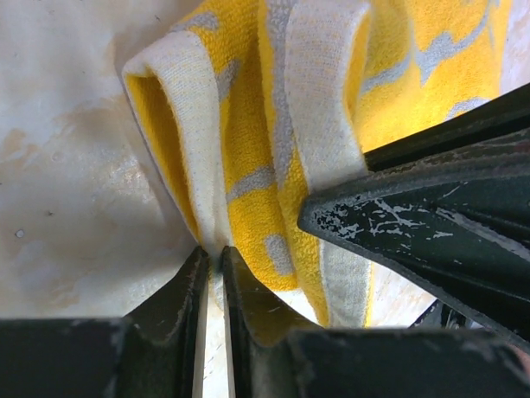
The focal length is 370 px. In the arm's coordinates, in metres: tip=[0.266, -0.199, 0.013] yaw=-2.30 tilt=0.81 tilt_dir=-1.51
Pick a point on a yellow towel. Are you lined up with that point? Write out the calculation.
Yellow towel: pixel (277, 86)
Where the gripper would land if lowered straight down: (214, 256)
Gap right in the image ~ -0.003 m
Gap up in the image ~ 0.065 m
Image right, in the arm's axes = (cos(yaw), sin(yaw)) = (cos(-2.30), sin(-2.30)) = (-0.666, -0.746)
Image up, in the arm's axes = (-sin(yaw), cos(yaw)) = (0.746, -0.666)
Move = gap right * image right + gap up * image up = -0.003 * (-0.666, -0.746) + 0.065 * (0.746, -0.666) = (0.050, -0.041) m
Target = tip + move = (0.266, -0.199) + (0.050, -0.041) = (0.316, -0.240) m
Length of the move = sqrt(0.050**2 + (-0.041)**2) = 0.065 m
Lined up (within 0.02 m)? 0.065 >= 0.02, so no
